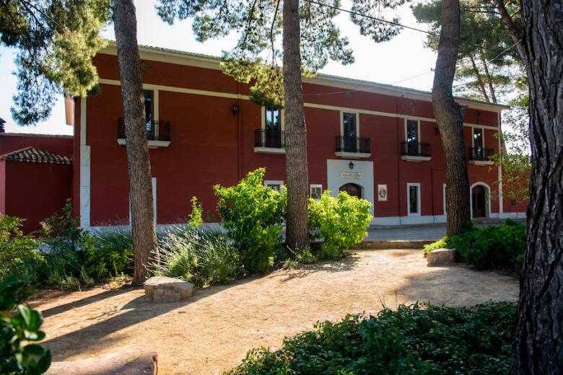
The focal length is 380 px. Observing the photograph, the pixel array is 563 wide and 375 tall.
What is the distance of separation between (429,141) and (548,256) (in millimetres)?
22026

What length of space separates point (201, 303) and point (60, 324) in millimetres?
1659

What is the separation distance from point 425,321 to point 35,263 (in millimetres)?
6625

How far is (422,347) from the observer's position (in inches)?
107

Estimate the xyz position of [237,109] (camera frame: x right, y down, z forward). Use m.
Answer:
(-1.89, -3.38, 16.62)

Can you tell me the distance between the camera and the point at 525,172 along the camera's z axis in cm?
1195

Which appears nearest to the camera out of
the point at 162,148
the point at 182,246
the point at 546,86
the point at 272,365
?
the point at 546,86

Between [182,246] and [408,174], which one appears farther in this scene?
[408,174]

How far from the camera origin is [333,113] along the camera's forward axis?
19.3 meters

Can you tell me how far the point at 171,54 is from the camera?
597 inches

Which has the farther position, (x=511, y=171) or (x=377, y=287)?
(x=511, y=171)

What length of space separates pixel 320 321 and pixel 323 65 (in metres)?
10.1

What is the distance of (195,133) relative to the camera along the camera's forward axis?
1596cm

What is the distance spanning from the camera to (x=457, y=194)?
8773mm

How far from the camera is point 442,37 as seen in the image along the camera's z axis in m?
9.08

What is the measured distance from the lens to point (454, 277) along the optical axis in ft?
20.1

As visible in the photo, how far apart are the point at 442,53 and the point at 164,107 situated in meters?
10.6

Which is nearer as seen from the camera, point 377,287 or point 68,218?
point 377,287

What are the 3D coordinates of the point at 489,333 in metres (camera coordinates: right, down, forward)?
(1.57, 1.10, 2.90)

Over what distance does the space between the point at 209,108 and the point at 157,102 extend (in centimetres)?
212

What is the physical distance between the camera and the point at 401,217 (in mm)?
20922

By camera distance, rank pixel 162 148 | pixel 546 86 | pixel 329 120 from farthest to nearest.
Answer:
pixel 329 120 > pixel 162 148 > pixel 546 86

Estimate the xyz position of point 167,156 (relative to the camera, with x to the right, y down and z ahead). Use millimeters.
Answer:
(-4565, -1253, 15352)
